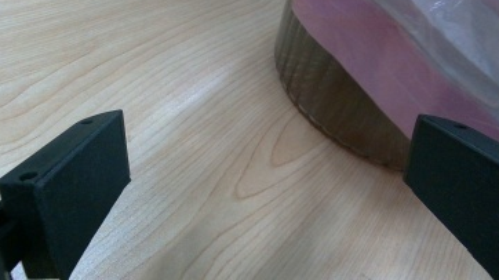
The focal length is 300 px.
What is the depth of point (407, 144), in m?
0.156
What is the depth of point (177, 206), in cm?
13.6
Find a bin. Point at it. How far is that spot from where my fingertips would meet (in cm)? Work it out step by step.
Where the fingertips would meet: at (264, 134), depth ≈ 11.4 cm
Bin: at (332, 105), depth ≈ 16.7 cm
Forward = object depth - fingertip depth = 16.7 - 11.4 = 5.3 cm
Right of the fingertips ≈ 4.3 cm
Down from the fingertips ≈ -1.3 cm
Straight-line distance = sqrt(forward^2 + right^2 + down^2) = sqrt(5.3^2 + 4.3^2 + (-1.3)^2) = 6.9 cm
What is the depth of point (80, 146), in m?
0.072
